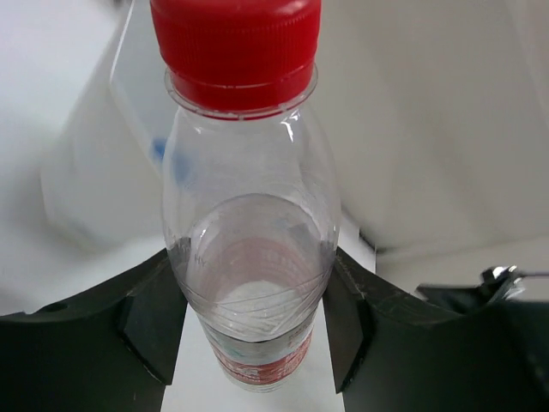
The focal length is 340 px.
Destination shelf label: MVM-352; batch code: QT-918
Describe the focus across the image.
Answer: The held object is fairly sharp, while the background is blurred.
What distance is the surface at (x=24, y=184) from the camera at? (Unit: centimetres)
Answer: In camera coordinates, the surface at (x=24, y=184) has a depth of 43.5 centimetres.
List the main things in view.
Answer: Clear bottle with red cap, black gripper fingers, blurred pale surfaces
need distance the surface at (x=113, y=348) to the point at (x=85, y=180)
(Unit: centimetres)
Answer: Measured point to point, the surface at (x=113, y=348) and the point at (x=85, y=180) are 29.6 centimetres apart.
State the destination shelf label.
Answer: MVM-352
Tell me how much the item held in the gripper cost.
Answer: Can't tell from the photo
